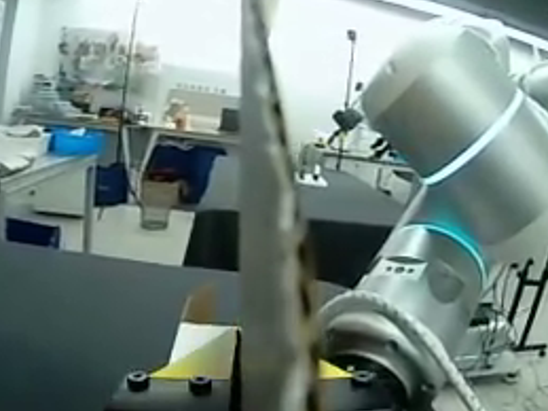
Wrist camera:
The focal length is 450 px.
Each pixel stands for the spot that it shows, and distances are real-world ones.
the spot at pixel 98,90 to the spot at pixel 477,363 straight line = 437 cm
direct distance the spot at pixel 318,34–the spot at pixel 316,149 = 133 cm
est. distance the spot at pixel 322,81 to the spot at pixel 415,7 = 152 cm
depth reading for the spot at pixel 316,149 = 437 cm
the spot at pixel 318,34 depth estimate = 462 cm
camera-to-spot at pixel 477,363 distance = 165 cm
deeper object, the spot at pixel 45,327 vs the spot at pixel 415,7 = The spot at pixel 415,7
